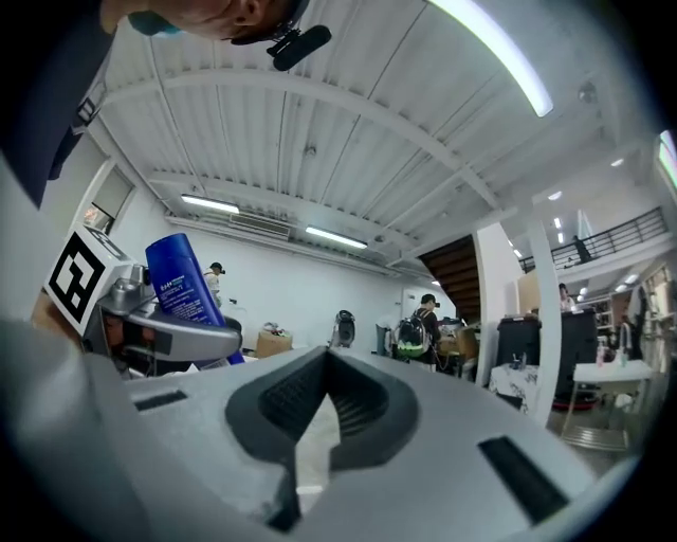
Q: What's the distance to the spot at (x=323, y=202) from the camera position? In metres, please. Number only.
A: 2.35
Q: Please tell me the depth of the spot at (x=380, y=163) as seen from the camera. In metres, please. Number only.
A: 1.54
Q: Need depth of the spot at (x=384, y=270) from the camera. In metres, please. Number only.
A: 3.86
